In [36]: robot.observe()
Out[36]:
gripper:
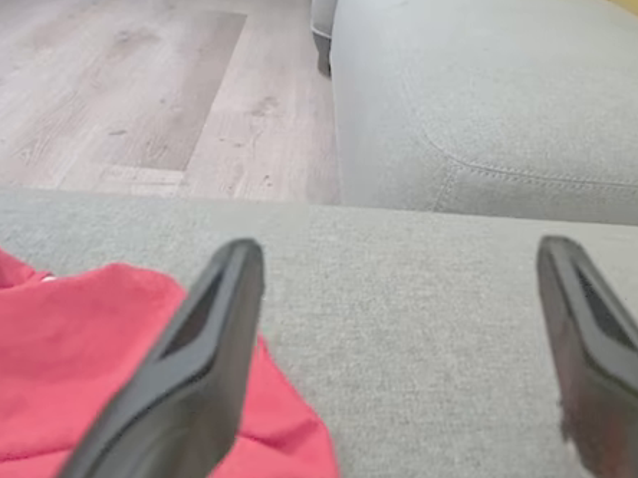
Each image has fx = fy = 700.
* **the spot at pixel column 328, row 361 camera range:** 272 mm
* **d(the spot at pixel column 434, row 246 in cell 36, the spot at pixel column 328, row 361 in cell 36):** 116 mm
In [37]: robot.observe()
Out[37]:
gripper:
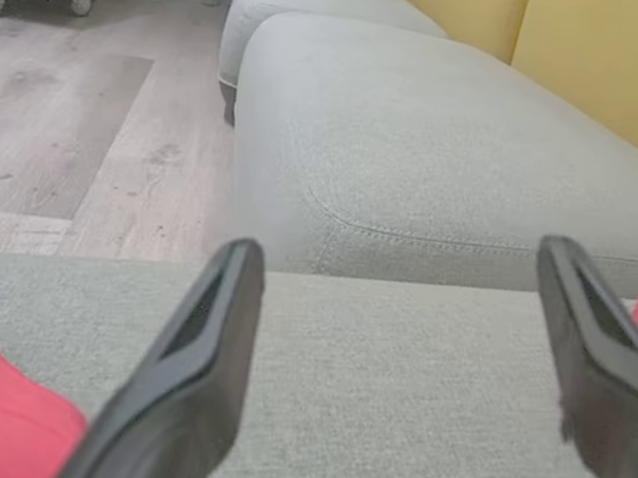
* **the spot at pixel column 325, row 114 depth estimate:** 809 mm
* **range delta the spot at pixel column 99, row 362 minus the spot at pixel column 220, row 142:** -1369 mm
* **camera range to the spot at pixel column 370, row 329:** 361 mm
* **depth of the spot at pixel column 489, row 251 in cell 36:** 363 mm
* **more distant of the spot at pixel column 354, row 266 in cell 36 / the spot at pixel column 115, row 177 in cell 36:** the spot at pixel column 115, row 177 in cell 36
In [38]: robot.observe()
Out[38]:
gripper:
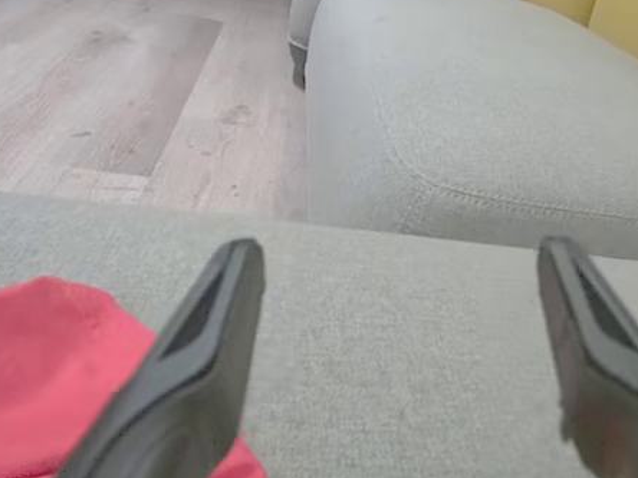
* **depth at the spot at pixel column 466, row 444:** 243 mm
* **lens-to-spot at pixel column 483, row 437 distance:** 246 mm
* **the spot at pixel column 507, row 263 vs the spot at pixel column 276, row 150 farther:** the spot at pixel column 276, row 150
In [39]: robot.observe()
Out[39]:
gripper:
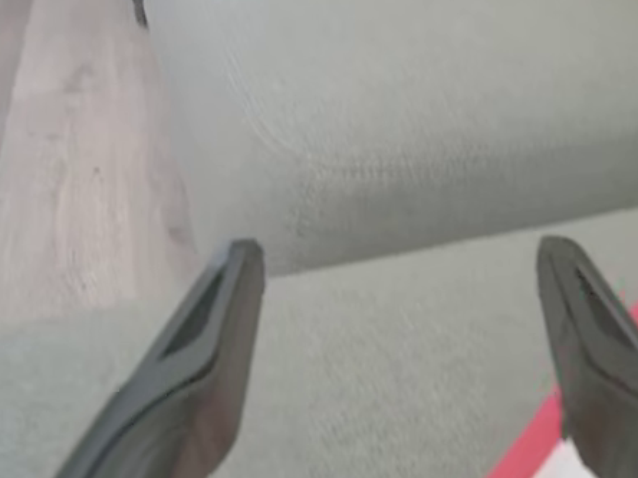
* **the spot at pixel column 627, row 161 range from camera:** 493 mm
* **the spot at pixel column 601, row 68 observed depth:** 537 mm
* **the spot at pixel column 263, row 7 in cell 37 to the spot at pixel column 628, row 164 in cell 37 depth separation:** 825 mm
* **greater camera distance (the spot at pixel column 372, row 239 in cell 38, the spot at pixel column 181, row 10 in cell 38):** the spot at pixel column 181, row 10 in cell 38
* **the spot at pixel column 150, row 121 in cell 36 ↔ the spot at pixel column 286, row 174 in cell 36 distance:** 330 mm
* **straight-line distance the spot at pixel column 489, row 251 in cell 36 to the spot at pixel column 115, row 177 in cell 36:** 929 mm
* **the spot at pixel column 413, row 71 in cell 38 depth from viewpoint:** 791 mm
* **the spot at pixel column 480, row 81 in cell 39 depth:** 510 mm
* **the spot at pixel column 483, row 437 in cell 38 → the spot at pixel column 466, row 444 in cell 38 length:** 8 mm
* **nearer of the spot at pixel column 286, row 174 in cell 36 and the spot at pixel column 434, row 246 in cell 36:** the spot at pixel column 434, row 246 in cell 36
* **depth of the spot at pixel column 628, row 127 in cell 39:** 497 mm
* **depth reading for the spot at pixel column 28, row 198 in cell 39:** 1013 mm
